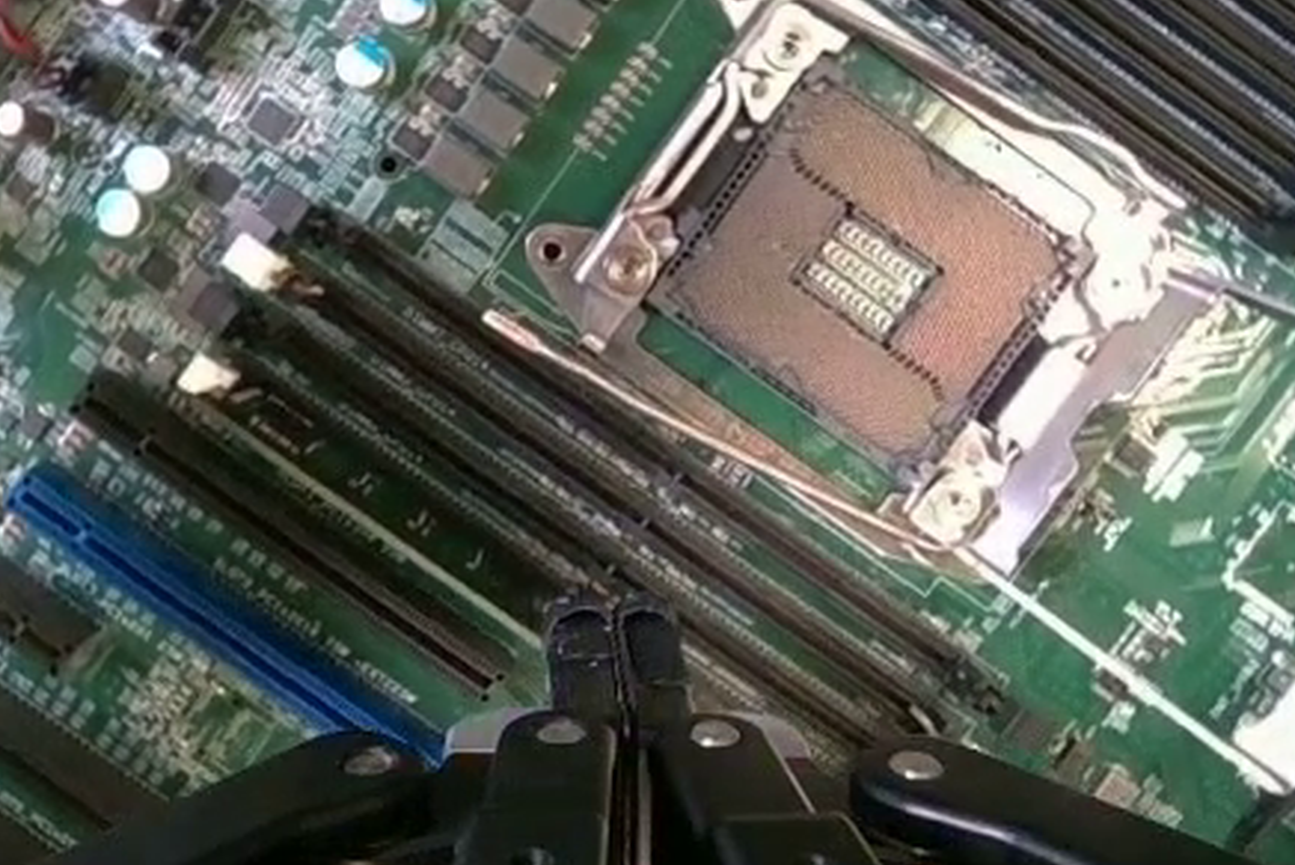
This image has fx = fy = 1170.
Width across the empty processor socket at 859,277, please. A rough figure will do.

About 2 in, judging by the image.

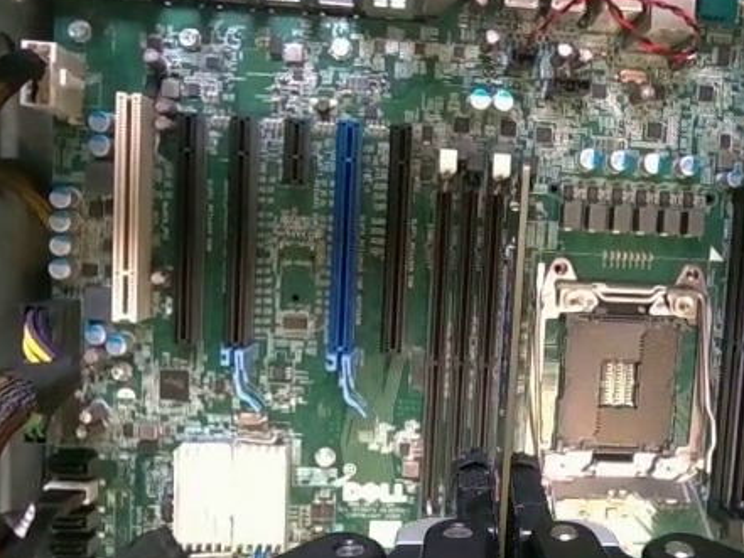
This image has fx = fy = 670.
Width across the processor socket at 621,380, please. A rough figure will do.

About 2 in, judging by the image.

